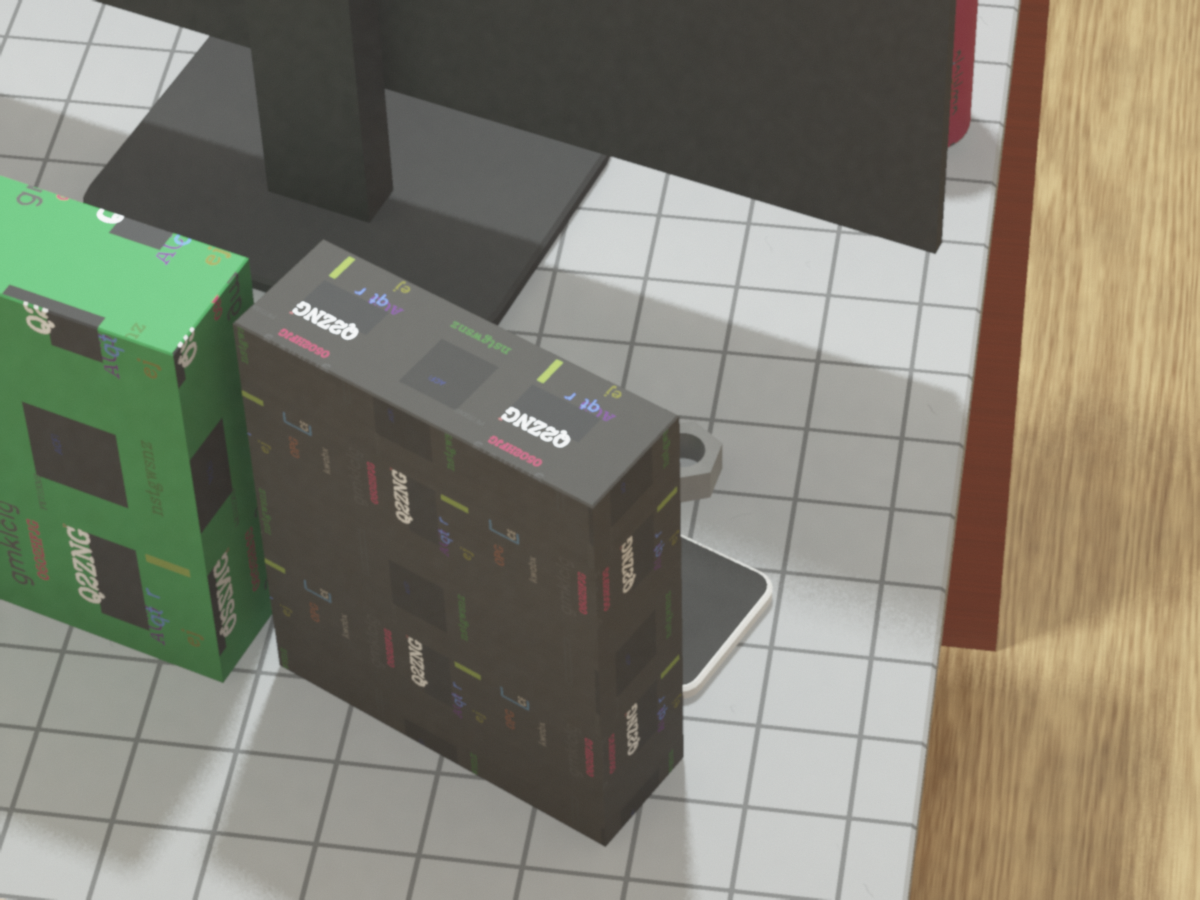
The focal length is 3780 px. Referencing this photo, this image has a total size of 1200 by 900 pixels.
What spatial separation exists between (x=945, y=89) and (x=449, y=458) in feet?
1.02

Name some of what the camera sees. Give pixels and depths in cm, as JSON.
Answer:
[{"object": "box", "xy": [468, 537], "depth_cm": 146.7}]

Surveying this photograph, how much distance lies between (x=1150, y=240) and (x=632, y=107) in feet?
4.32

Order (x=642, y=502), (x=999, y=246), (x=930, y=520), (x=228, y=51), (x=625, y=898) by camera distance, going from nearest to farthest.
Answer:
(x=642, y=502) < (x=625, y=898) < (x=930, y=520) < (x=228, y=51) < (x=999, y=246)

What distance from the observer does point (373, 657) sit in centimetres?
157.1

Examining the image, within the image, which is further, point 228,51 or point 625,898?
point 228,51

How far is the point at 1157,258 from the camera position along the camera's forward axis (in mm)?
2939

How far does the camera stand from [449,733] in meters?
1.57

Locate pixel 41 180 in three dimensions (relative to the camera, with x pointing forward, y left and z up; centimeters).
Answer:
(183.7, 27.2, 13.1)

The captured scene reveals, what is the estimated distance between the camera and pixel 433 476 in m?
1.45

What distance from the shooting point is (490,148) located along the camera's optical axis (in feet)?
6.00

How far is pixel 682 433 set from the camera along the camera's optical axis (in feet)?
5.55

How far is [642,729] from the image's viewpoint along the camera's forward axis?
1534mm

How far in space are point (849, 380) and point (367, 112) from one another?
0.840ft

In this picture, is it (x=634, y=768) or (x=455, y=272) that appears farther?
(x=455, y=272)

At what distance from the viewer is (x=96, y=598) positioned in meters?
1.62

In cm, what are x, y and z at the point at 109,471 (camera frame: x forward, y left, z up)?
(154.7, 20.1, -0.9)

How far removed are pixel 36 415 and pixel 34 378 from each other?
0.076 feet
